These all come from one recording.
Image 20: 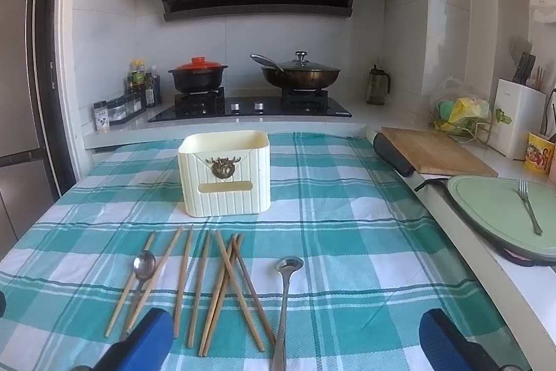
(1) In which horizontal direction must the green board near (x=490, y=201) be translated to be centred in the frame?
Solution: Left.
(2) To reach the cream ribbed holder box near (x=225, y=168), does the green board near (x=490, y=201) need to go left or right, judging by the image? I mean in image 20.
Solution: Left.
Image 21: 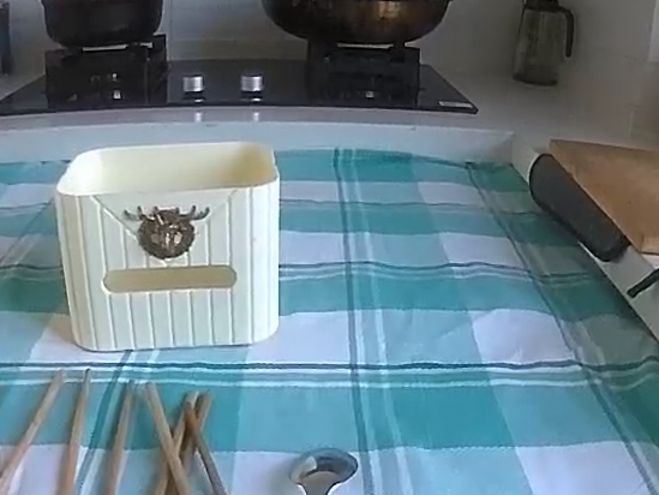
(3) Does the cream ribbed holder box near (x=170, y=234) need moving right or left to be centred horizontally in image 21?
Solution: Right.
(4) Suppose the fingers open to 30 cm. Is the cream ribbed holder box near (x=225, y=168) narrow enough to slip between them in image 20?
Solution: Yes.
